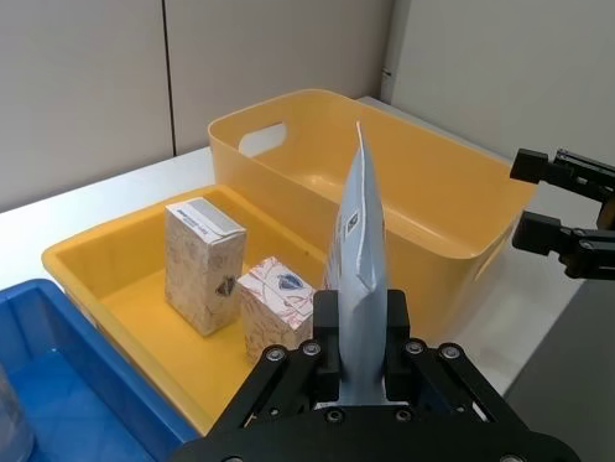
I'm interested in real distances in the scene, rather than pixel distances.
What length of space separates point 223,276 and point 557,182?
0.794 feet

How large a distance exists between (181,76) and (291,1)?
0.184m

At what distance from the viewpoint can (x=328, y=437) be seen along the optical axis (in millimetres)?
110

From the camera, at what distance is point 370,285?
151mm

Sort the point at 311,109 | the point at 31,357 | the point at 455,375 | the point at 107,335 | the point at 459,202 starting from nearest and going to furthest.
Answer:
1. the point at 455,375
2. the point at 107,335
3. the point at 31,357
4. the point at 459,202
5. the point at 311,109

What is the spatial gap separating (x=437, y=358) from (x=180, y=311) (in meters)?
0.308

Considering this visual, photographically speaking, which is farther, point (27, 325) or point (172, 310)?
point (172, 310)

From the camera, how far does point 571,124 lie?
24.98 inches

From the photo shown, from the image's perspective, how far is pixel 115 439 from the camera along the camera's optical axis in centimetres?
32.6

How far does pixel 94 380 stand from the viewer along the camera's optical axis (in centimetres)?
33.7

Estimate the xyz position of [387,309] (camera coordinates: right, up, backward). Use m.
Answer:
(0.027, -0.026, -0.163)

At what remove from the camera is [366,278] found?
0.152 meters

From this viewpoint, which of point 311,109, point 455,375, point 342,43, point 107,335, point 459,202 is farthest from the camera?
point 342,43

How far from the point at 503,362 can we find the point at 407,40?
21.02 inches

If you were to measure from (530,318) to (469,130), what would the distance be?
0.366 m

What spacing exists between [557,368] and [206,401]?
26.09 inches

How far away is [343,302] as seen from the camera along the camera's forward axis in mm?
158

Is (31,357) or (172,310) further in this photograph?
(172,310)

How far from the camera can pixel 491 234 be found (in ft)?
1.655

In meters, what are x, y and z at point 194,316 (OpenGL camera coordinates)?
(-0.091, -0.069, -0.401)

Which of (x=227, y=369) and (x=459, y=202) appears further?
(x=459, y=202)

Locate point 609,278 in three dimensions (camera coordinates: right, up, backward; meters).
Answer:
(0.142, -0.022, -0.219)

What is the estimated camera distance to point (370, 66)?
0.838m
